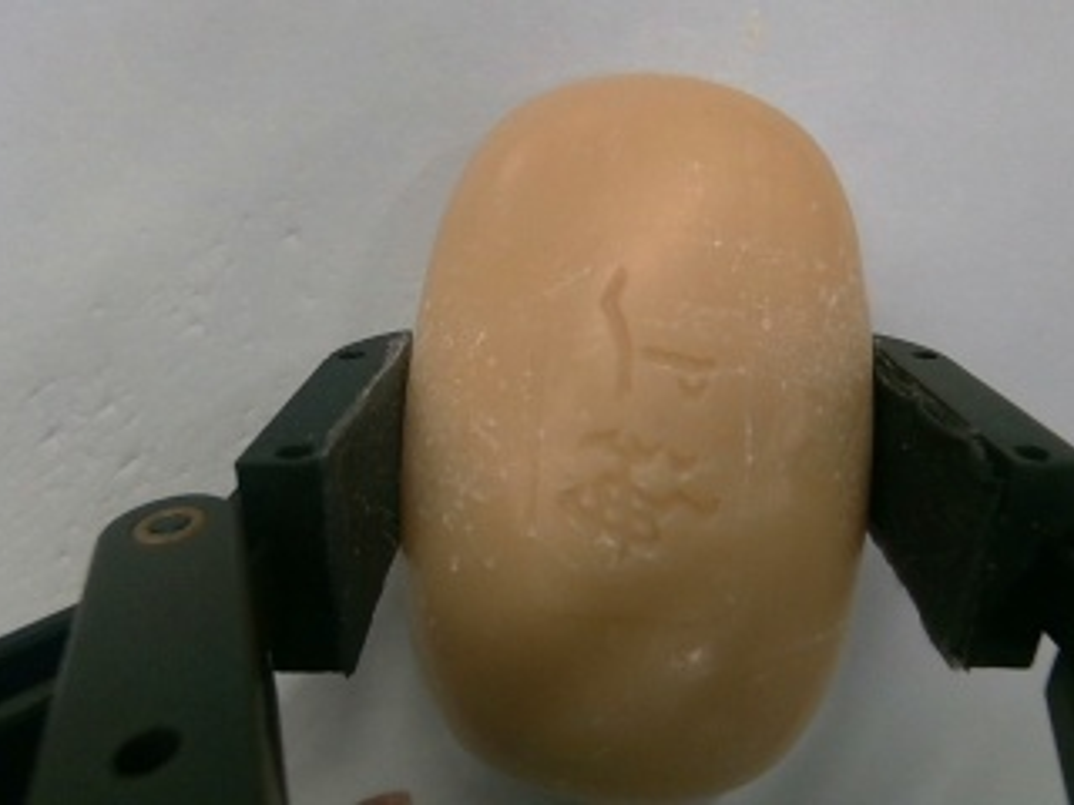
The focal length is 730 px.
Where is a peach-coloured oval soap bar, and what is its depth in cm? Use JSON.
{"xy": [639, 394], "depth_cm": 7.8}
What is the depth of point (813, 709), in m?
0.096
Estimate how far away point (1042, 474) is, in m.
0.070
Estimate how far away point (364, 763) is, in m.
0.102
